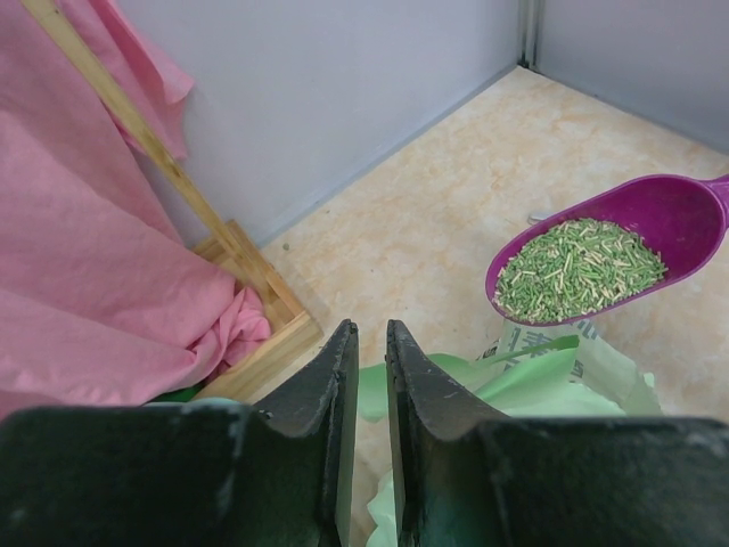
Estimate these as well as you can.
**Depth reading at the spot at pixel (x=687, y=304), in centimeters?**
50.3

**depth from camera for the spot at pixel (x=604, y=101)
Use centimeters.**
72.1

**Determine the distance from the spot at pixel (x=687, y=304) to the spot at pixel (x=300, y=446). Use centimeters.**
58.9

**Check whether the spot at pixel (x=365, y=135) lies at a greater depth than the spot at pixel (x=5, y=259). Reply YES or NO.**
YES

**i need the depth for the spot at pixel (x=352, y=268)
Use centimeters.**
64.3

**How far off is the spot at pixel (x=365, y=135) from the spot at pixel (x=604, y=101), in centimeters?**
39.5

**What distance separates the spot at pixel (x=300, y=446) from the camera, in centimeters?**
4.4

